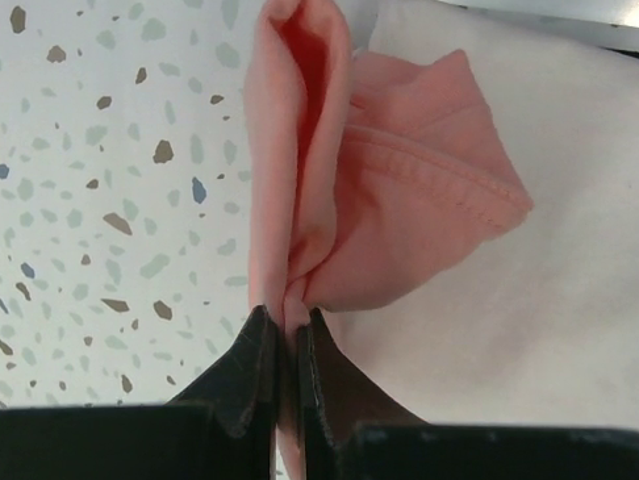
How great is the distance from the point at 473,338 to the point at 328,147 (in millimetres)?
202

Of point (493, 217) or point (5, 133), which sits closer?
point (493, 217)

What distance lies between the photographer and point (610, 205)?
0.264 meters

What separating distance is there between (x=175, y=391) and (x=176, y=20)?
0.984ft

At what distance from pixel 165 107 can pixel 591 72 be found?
26.9 centimetres

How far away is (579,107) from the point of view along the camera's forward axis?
26.0 cm

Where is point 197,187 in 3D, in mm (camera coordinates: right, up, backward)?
(-91, 39, -385)

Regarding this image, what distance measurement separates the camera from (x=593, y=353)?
278 mm

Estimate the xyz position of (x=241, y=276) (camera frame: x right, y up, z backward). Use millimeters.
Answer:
(-61, -29, -398)

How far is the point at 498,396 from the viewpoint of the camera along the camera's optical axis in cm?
29.8

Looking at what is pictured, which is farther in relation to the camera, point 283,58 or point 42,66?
point 42,66

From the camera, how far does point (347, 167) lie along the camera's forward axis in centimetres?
15.5

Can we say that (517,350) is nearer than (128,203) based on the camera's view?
Yes

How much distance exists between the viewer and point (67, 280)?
43.9 cm

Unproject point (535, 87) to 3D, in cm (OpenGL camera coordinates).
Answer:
(10.7, 7.5, -26.2)

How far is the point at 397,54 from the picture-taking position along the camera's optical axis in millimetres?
268

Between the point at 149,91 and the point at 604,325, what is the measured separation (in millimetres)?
326

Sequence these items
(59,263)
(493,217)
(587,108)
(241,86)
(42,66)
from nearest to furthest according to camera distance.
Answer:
(493,217), (587,108), (241,86), (42,66), (59,263)

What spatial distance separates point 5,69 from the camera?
1.291 feet

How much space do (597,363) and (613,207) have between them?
0.275 feet

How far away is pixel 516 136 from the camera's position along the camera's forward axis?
0.882 feet

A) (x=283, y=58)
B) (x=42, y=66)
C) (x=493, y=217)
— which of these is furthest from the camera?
(x=42, y=66)

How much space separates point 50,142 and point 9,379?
252 millimetres
